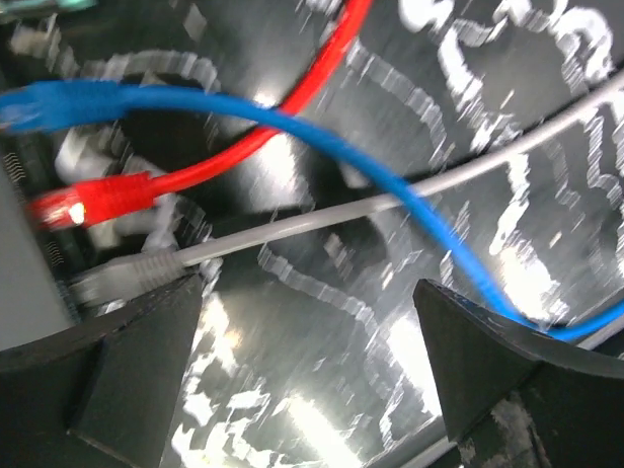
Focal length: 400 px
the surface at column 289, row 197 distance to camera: 15 cm.
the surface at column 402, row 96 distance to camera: 15 cm.
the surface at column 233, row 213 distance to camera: 15 cm.
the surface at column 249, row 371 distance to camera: 17 cm.
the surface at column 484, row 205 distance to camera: 17 cm.
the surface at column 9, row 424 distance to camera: 6 cm.
